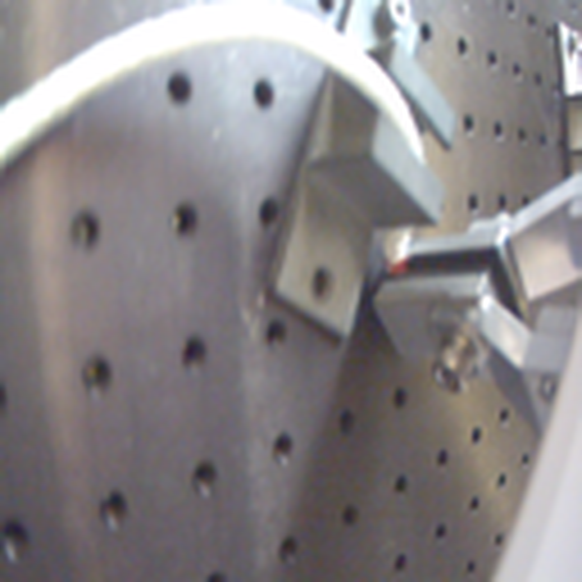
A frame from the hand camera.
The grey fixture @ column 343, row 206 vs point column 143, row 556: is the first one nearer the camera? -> No
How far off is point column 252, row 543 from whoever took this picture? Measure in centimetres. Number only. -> 12.7
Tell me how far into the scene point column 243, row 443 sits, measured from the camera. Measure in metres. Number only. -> 0.125
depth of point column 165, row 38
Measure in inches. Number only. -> 3.5
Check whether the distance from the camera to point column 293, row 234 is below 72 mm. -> No
